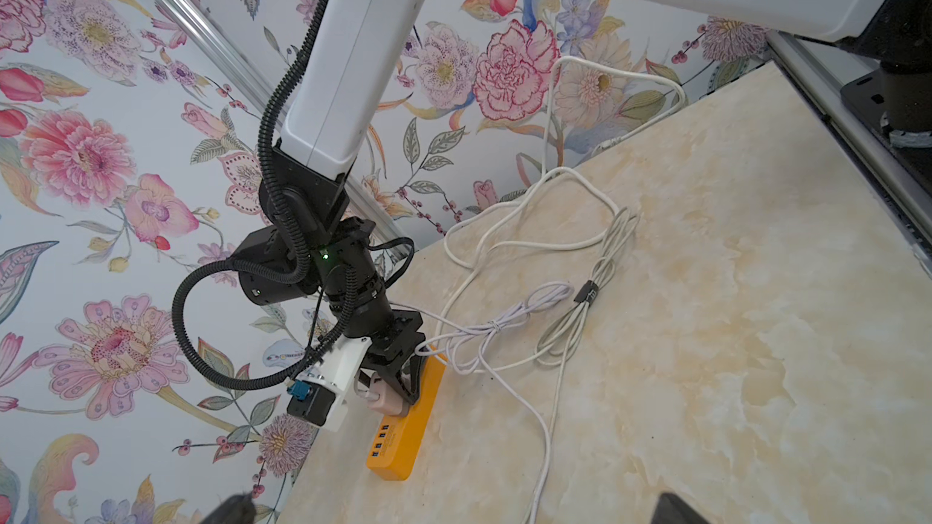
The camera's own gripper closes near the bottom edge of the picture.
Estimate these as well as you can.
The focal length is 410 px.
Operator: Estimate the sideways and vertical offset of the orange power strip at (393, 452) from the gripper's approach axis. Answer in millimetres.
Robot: left: 68 millimetres, then down: 274 millimetres
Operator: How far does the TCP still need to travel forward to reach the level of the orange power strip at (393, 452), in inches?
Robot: 10.6 inches
